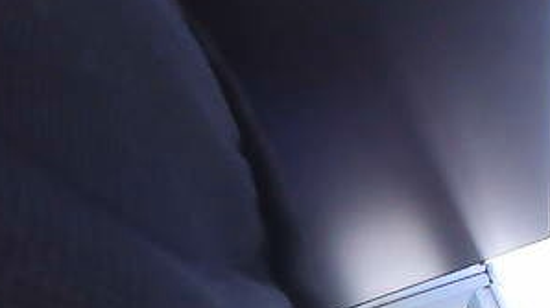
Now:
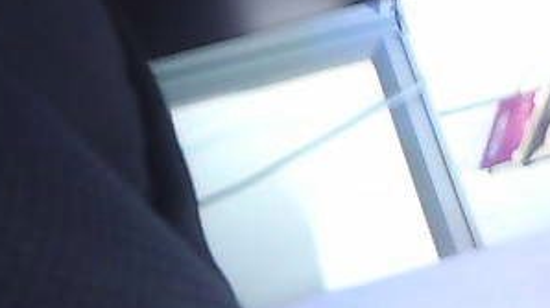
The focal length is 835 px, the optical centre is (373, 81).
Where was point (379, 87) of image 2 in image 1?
out of view
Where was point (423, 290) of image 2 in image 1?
out of view
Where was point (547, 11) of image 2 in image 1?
out of view
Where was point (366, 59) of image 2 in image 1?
out of view
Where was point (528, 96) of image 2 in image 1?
out of view
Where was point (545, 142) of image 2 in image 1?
out of view
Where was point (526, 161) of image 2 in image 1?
out of view
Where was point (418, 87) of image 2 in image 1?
out of view
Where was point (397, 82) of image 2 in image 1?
out of view
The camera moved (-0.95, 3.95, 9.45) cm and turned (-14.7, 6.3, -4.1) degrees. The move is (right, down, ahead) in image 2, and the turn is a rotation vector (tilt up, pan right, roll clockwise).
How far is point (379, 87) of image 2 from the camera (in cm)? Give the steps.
In image 1: out of view, so can't triangulate
Depth by eye ~ 88.7 cm
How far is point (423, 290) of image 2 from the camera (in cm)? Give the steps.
In image 1: out of view, so can't triangulate
Depth by eye ~ 68.8 cm
